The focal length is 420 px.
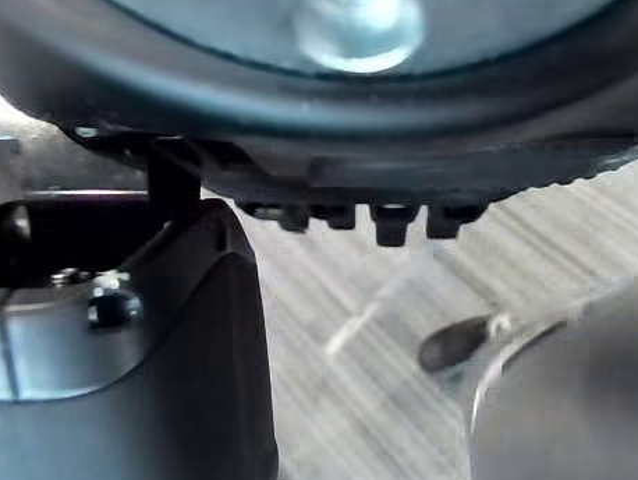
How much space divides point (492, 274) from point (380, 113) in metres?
0.55

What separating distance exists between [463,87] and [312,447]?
0.61 metres

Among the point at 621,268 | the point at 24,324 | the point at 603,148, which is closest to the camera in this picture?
the point at 24,324

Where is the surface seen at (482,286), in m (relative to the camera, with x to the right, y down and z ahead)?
(0.220, 0.063, 0.555)

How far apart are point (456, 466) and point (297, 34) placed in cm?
60.5

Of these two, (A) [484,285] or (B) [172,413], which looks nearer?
(B) [172,413]

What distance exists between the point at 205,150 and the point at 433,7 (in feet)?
0.11

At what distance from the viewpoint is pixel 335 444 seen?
0.57 m

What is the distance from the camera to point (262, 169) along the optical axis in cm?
6.7

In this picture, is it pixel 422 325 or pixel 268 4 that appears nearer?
pixel 268 4

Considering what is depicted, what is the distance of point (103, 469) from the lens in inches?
1.86

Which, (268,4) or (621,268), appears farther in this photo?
(621,268)

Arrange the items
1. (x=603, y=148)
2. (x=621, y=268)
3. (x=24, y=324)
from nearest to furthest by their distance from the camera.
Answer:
(x=24, y=324) < (x=603, y=148) < (x=621, y=268)

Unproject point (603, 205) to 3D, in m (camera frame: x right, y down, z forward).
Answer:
(0.371, -0.044, 0.538)

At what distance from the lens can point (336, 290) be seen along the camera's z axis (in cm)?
60.9

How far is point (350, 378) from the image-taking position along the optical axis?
0.58 m

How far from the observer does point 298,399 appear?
59.6cm

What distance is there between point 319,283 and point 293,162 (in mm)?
559

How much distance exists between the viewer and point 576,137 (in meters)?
0.06

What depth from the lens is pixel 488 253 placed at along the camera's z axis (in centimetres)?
56.1

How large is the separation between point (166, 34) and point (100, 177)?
21 mm

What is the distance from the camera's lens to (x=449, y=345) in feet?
1.82

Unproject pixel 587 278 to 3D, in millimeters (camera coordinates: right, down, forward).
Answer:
(345, 50, 528)
